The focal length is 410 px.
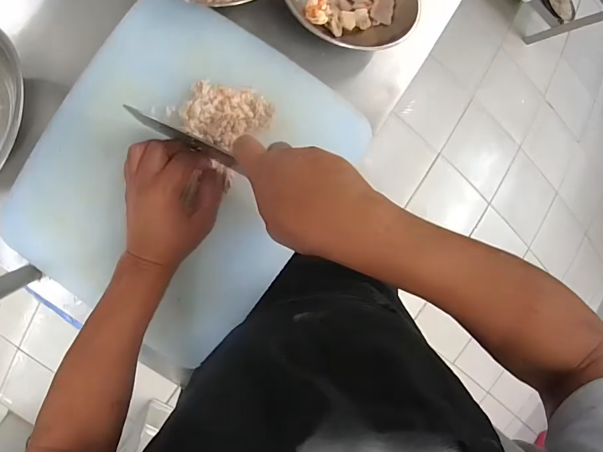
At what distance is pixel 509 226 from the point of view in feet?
5.056

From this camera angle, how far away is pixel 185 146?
1.410 feet

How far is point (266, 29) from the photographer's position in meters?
0.500

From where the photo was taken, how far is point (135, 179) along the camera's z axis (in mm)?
401

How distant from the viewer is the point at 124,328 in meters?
0.369

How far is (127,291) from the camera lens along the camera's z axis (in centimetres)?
38.3

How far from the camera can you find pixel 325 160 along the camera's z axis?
34.1 centimetres

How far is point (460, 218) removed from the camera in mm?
1470

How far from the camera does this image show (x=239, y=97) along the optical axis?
0.461m

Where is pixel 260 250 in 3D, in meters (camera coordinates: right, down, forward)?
(-0.049, 0.029, 0.489)
